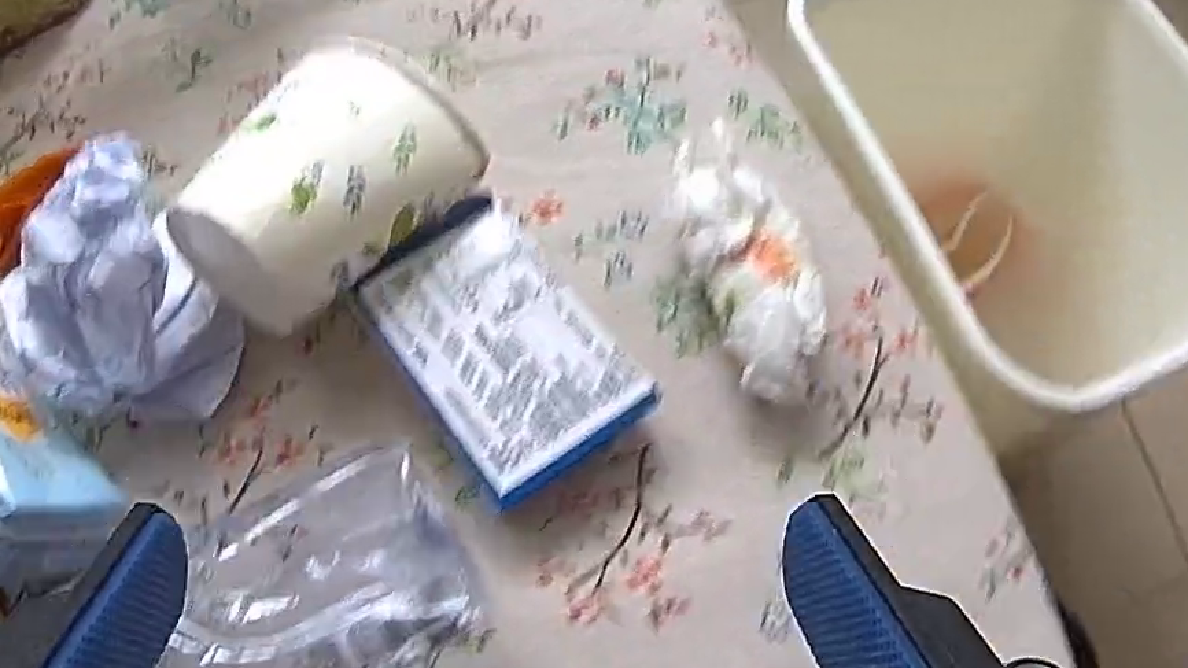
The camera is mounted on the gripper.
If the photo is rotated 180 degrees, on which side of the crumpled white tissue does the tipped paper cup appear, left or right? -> right
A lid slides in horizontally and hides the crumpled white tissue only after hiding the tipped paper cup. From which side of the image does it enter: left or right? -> left
